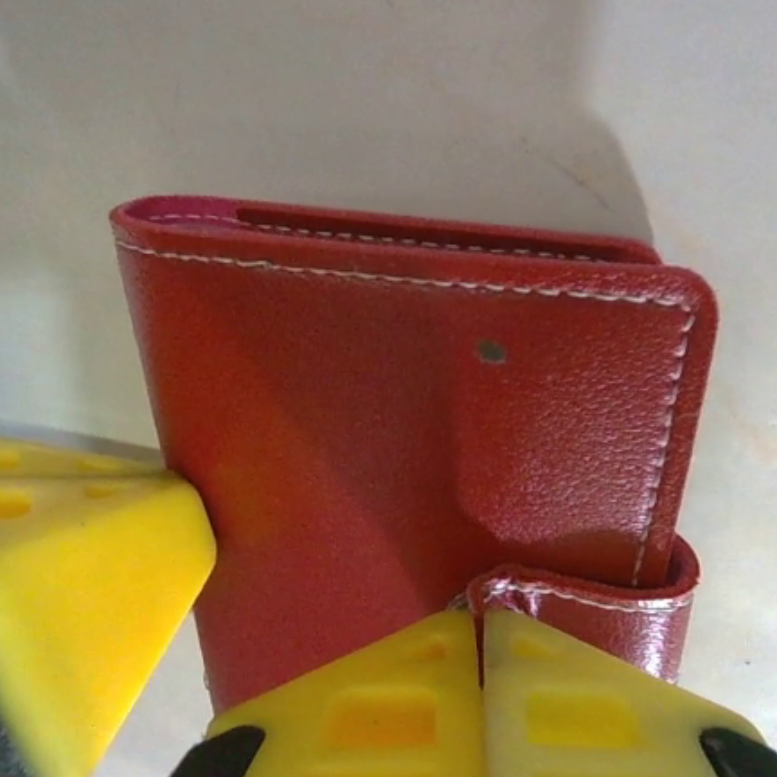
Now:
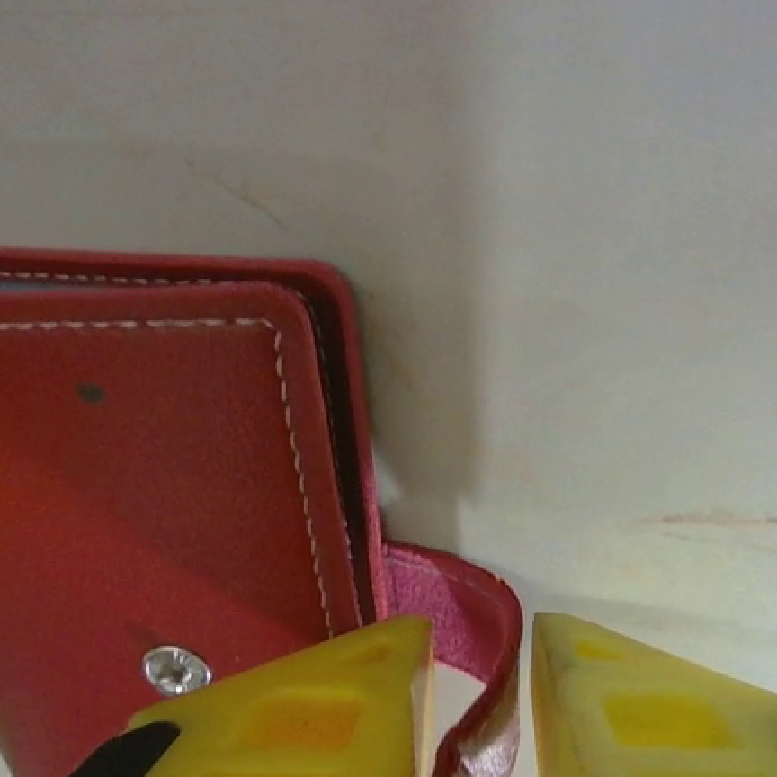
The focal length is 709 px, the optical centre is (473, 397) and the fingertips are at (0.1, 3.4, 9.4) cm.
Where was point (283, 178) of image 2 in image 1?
[619, 161]
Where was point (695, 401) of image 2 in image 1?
out of view
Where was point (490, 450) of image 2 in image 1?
[755, 434]
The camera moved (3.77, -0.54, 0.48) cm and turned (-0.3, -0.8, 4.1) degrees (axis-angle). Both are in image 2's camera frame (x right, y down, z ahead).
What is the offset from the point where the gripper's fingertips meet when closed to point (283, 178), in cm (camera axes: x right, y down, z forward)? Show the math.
Same point in image 1: (619, 161)
Lens distortion: small
Corrected for the turn = (619, 161) rotated by (0.3, 0.8, -4.1) degrees = (612, 146)
Parallax in x = 612 - 283 = 329 px
Pixels from centre = 612 - 473 = 139 px
Depth = (focal length · move right - pixels from centre · move ahead) / parallax = (709 · 3.77 - 139 · 0.48) / 329 = (2672.93 - 66.72) / 329 = 2606.21 / 329 = 7.9 cm
Right of the camera = (x - centre x) · depth / focal length = (283 - 473) · 7.9 / 709 = -2.1 cm
Down from the camera = (y - centre y) · depth / focal length = (178 - 397) · 7.9 / 709 = -2.4 cm
From the fingertips = (right, down, depth) - fingertips = (-2.1, -2.4, 7.9) - (0.1, 3.4, 9.4) = (-2.2, -5.8, -1.5) cm
Would the fingertips close on that exact spot? no
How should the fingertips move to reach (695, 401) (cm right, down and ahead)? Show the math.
Same point in image 1: out of view, so can't triangulate
Depth by eye ≈ 7.9 cm
Right of the camera = (x - centre x) · depth / focal length = (695 - 473) · 7.9 / 709 = 2.5 cm
Down from the camera = (y - centre y) · depth / focal length = (401 - 397) · 7.9 / 709 = 0.0 cm
From the fingertips = (right, down, depth) - fingertips = (2.5, 0.0, 7.9) - (0.1, 3.4, 9.4) = (2.4, -3.4, -1.5) cm
Would the fingertips close on that exact spot? no
